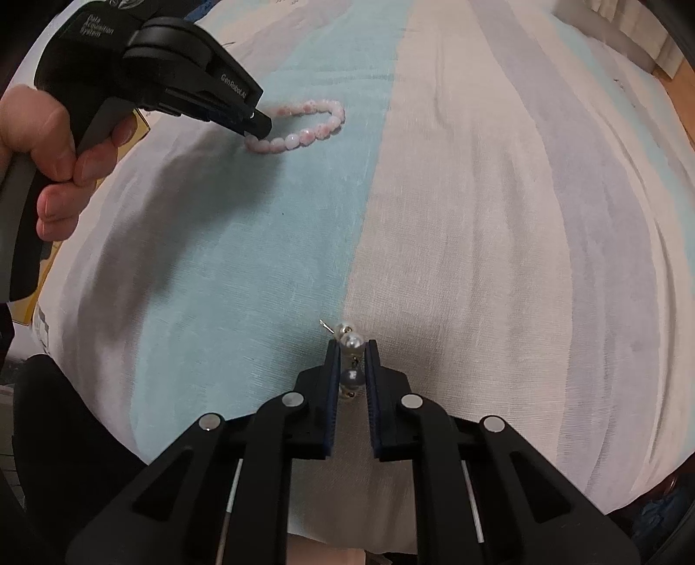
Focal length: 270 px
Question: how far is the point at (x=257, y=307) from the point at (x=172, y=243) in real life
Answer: about 9.0 centimeters

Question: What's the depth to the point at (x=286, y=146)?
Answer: about 18.1 centimeters

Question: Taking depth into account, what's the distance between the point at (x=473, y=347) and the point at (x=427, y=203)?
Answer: about 9.1 centimeters

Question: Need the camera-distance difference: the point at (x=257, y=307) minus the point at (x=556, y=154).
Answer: about -2.6 centimeters

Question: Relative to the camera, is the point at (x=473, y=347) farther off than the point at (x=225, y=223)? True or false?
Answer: false

